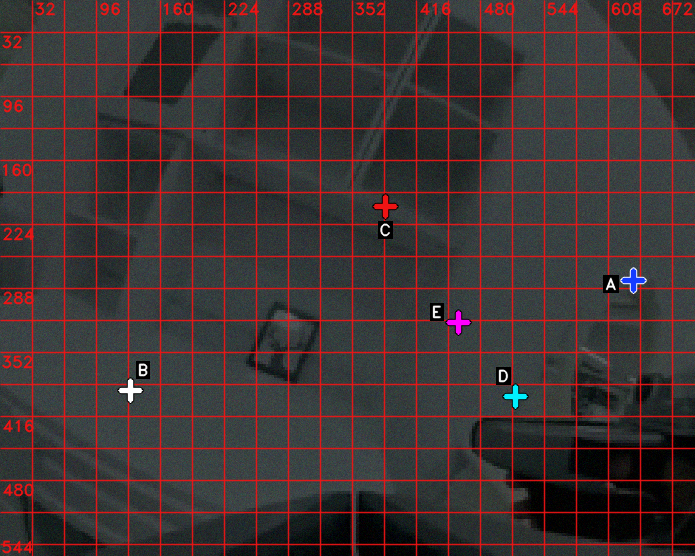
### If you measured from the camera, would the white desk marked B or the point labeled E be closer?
I'd say the white desk marked B.

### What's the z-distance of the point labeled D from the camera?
The camera is 0.996 meters from the point labeled D.

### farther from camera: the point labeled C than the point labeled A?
no

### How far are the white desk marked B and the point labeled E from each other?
Close to 0.935 meters.

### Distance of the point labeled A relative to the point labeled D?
~0.743 meters

